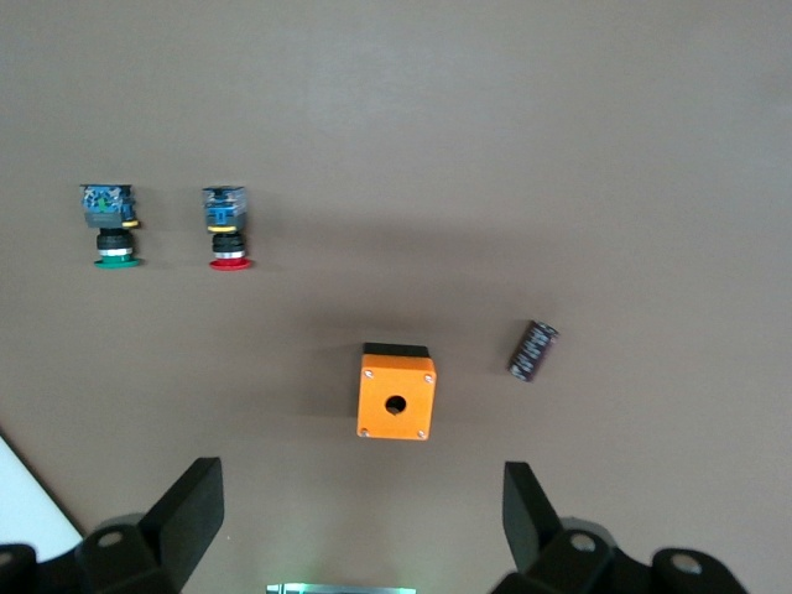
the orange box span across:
72 millimetres
